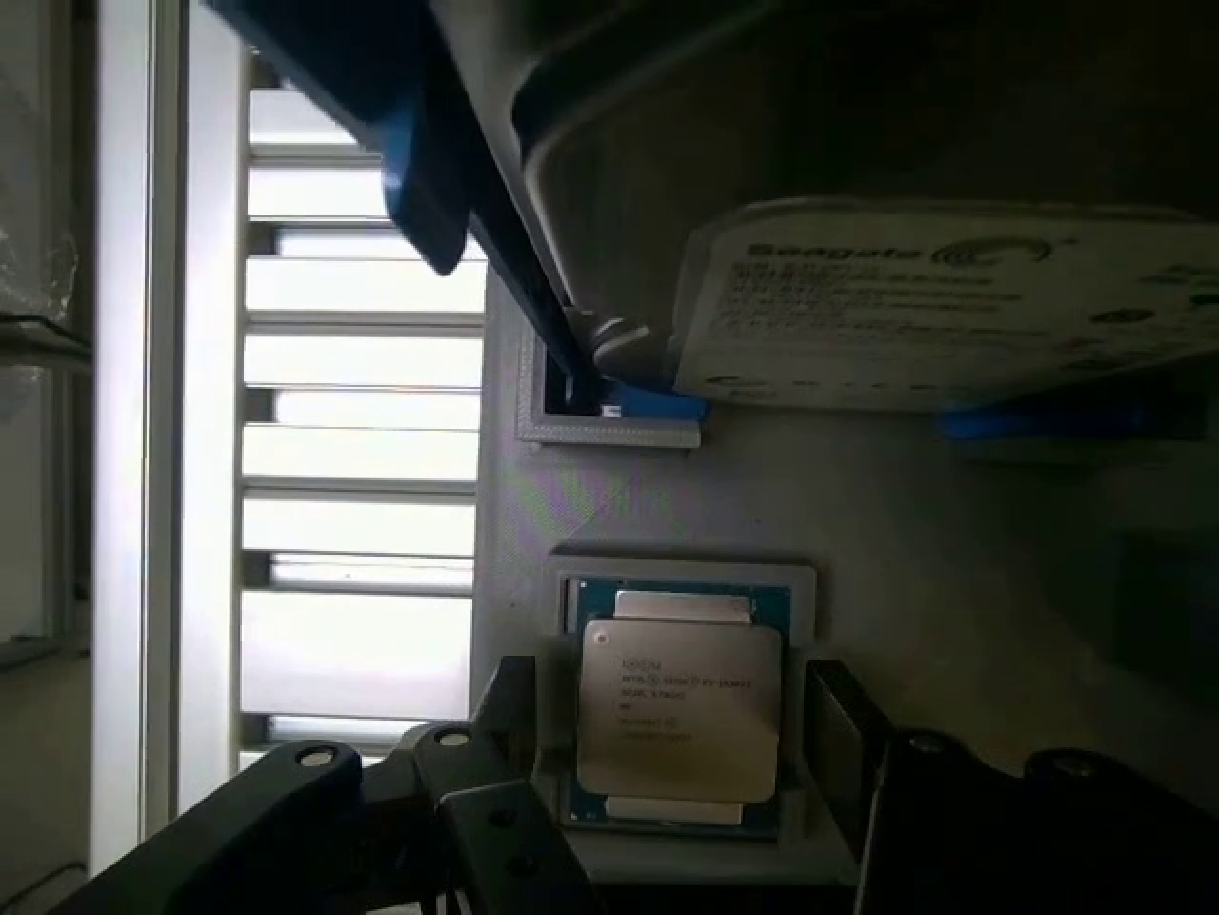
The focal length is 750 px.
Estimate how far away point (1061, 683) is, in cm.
16.5
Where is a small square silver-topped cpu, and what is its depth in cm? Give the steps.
Pixel: (679, 696)
Edge pixels: (580, 704), (780, 716)
Size in the image = sqrt((780 - 580)^2 + (716 - 704)^2) = 200 px
True size ≈ 4.1 cm
Depth = focal length * true size / size in the image = 750 * 4.1 / 200 = 15.4 cm
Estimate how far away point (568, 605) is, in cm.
16.0
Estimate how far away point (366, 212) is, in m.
0.180
